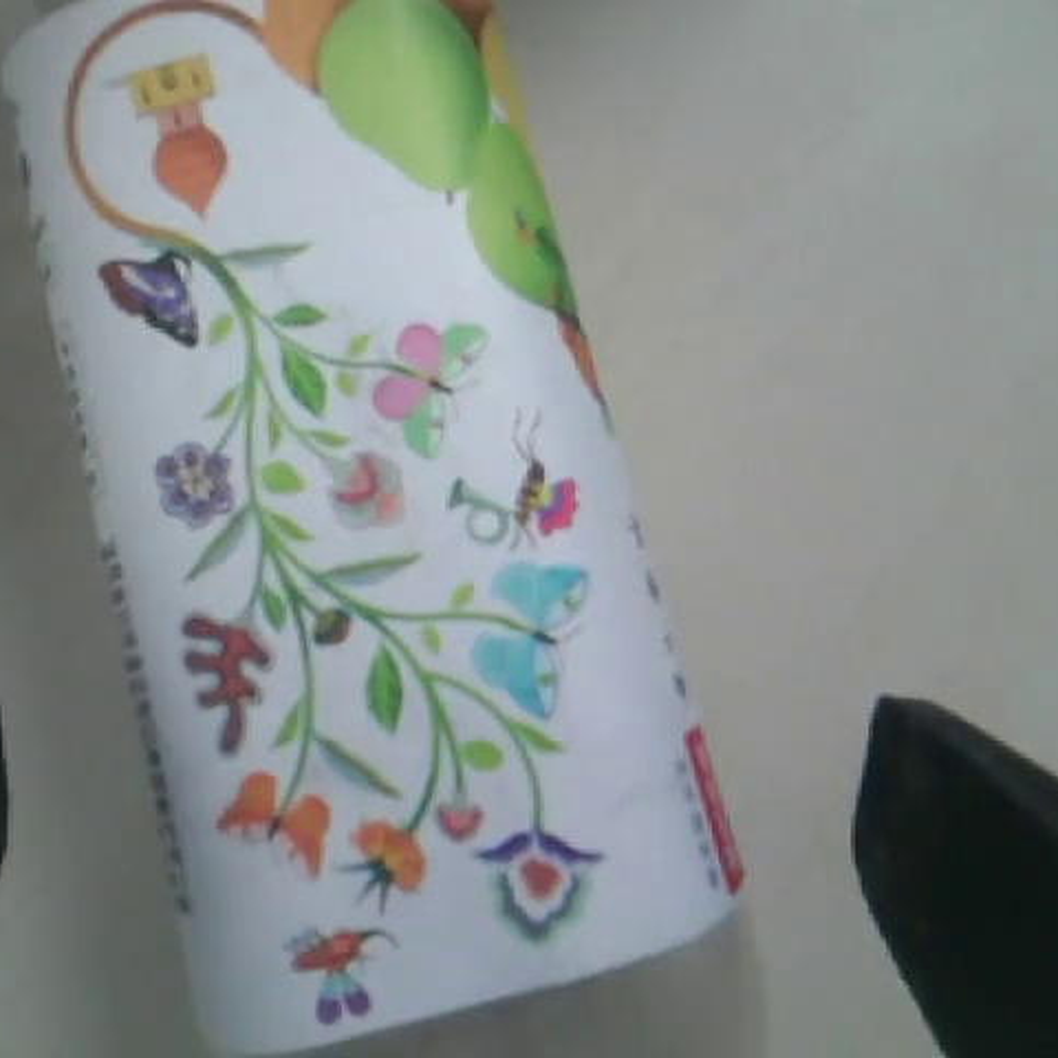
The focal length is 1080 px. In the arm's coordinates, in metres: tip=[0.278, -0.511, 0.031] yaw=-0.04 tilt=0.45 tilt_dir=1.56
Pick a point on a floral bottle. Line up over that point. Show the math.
Floral bottle: pixel (441, 803)
Going straight down, the gripper lands at: (450, 769)
Error right in the picture ~ -0.001 m
Error up in the picture ~ 0.000 m
Picture right, in the arm's axes = (cos(yaw), sin(yaw)) = (cos(-0.04), sin(-0.04)) = (0.999, -0.040)
Picture up, in the arm's axes = (-sin(yaw), cos(yaw)) = (0.040, 0.999)
Move = error right * picture right + error up * picture up = -0.001 * (0.999, -0.040) + 0.000 * (0.040, 0.999) = (-0.001, 0.000) m
Target = tip + move = (0.278, -0.511) + (-0.001, 0.000) = (0.277, -0.511) m
Distance to move = sqrt((-0.001)**2 + 0.000**2) = 0.001 m
Already lined up (within 0.02 m)? 0.001 < 0.02, so yes
